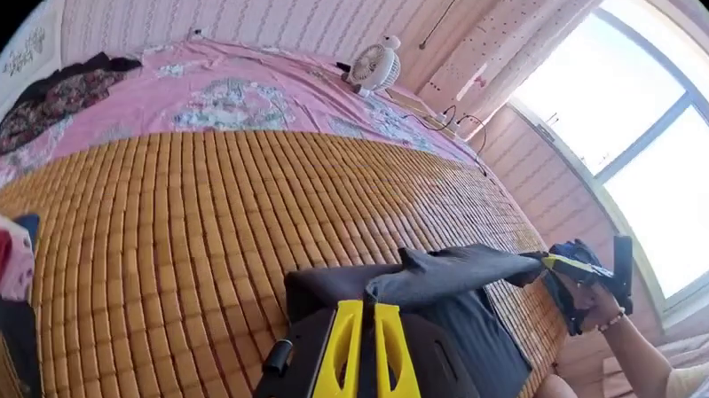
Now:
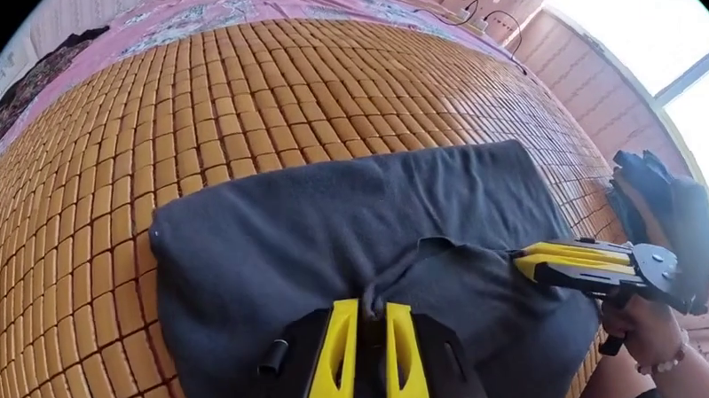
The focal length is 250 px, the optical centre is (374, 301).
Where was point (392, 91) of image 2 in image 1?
[403, 227]
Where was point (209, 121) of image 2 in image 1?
[301, 246]
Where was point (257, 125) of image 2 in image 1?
[334, 257]
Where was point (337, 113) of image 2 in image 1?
[377, 250]
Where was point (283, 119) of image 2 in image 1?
[348, 253]
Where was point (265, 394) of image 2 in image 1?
on the gripper
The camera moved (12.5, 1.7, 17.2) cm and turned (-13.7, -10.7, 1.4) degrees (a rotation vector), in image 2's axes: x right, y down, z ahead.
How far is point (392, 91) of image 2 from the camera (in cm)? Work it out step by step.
Match in image 1: (403, 227)
Lens distortion: too large to triangulate
Depth ≈ 28.4 cm
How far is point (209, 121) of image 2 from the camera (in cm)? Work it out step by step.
Match in image 1: (301, 246)
Lens distortion: too large to triangulate
Depth ≈ 18.7 cm
